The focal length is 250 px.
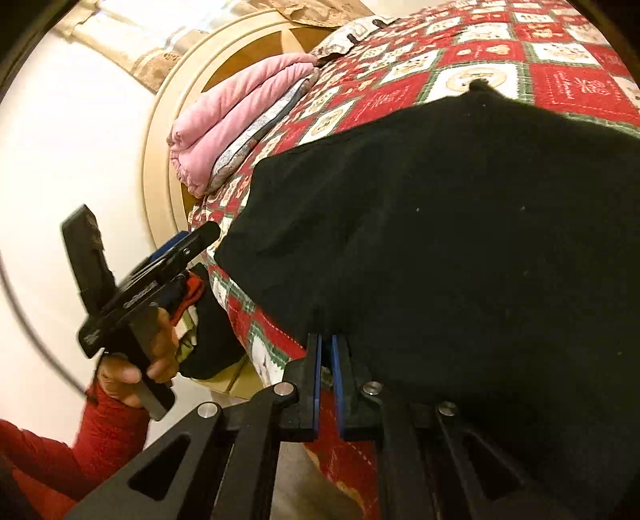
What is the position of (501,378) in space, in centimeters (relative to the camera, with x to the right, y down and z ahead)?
(5.9, 3.4, 6.0)

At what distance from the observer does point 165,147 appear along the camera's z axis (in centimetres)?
74.3

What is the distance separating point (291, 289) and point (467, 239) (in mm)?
104

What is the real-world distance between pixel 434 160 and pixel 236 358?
2.455 feet

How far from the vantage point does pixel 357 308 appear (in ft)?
0.375

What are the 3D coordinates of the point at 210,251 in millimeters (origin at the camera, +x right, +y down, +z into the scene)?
(-195, -42, 396)

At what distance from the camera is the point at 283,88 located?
57.4 centimetres

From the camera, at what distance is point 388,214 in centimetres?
11.0

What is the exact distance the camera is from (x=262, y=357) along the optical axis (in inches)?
7.14

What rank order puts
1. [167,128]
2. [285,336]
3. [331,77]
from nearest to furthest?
[285,336], [331,77], [167,128]

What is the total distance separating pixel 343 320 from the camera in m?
0.118

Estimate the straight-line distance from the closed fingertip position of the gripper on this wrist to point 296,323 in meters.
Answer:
0.021

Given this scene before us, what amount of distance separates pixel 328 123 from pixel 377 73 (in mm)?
134

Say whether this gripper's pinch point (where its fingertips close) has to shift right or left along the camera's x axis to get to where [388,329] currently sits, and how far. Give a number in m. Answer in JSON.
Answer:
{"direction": "right", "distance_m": 0.027}

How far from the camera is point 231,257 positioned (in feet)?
0.727

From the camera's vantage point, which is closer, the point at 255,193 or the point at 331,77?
the point at 255,193

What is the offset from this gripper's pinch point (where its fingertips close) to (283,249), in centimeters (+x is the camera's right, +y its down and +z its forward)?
(-2.8, -5.5, 3.8)

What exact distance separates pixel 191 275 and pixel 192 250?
26.12 inches

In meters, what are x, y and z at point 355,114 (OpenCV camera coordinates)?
(0.035, -0.169, 0.217)

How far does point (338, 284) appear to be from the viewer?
0.124 m

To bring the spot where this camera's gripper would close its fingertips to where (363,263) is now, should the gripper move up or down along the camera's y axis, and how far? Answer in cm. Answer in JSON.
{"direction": "up", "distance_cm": 4.2}

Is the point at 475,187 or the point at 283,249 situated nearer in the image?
the point at 475,187

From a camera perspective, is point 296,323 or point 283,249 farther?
point 283,249

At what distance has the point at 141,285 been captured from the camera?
14.5cm

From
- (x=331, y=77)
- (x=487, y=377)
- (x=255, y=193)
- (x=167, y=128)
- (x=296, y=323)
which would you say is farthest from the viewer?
(x=167, y=128)

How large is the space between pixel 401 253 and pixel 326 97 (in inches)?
15.19

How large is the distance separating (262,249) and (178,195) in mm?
897
